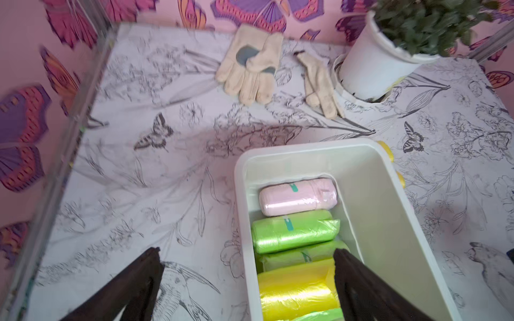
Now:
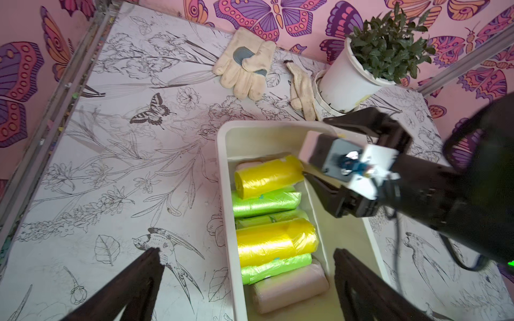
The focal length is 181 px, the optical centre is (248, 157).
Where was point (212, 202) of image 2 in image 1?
[224, 227]
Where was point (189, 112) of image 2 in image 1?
[193, 128]
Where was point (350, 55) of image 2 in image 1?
[375, 33]
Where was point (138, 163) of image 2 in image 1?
[144, 192]
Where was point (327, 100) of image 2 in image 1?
[350, 90]
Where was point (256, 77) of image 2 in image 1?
[263, 77]
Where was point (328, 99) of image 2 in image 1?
[351, 88]
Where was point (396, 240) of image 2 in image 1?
[457, 253]
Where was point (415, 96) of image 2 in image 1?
[466, 64]
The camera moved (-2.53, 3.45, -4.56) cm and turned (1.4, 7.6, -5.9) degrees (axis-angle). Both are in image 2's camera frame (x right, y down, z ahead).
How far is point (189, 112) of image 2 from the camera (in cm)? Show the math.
In image 1: (193, 128)
Lens distortion: small
With the camera's turn undone = (193, 128) rotated by (-1.4, -7.6, 5.9) degrees = (169, 124)
Disparity in x = 169 − 189 = -20 px
Pixels from centre = 169 − 248 = -79 px
Depth = (focal length × move right − pixels from centre × move ahead) ÷ disparity = (181 × (-2.53) − (-79) × (-4.56)) ÷ (-20) = (-457.93 − 360.24) ÷ (-20) = -818.17 ÷ (-20) = 40.9 cm
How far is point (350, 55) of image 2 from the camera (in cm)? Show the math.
In image 1: (375, 33)
Lens distortion: small, but non-square pixels can throw off triangulation
Depth ≈ 41.4 cm
